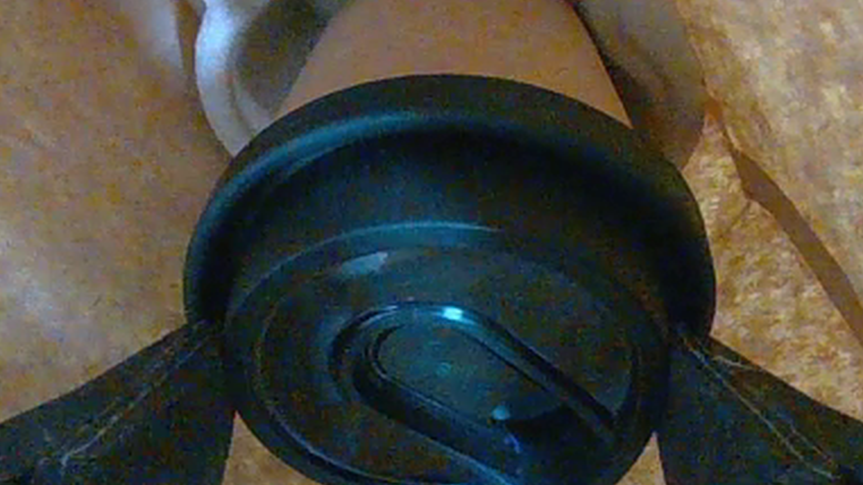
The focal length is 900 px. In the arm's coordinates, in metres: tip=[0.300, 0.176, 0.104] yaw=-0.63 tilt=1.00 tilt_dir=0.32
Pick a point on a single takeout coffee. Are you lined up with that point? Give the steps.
Single takeout coffee: pixel (431, 395)
Going straight down, the gripper lands at: (428, 310)
Offset right in the image ≈ -0.007 m
Offset up in the image ≈ -0.010 m
Image right, in the arm's axes = (cos(yaw), sin(yaw)) = (cos(-0.63), sin(-0.63)) = (0.808, -0.589)
Image up, in the arm's axes = (-sin(yaw), cos(yaw)) = (0.589, 0.808)
Move = offset right × image right + offset up × image up = -0.007 × (0.808, -0.589) + (-0.010) × (0.589, 0.808) = (-0.012, -0.004) m
Goal = tip + move = (0.300, 0.176) + (-0.012, -0.004) = (0.288, 0.172) m
Length of the move = √((-0.012)² + (-0.004)²) = 0.013 m
Lined up (within 0.02 m)? 0.013 < 0.02, so yes
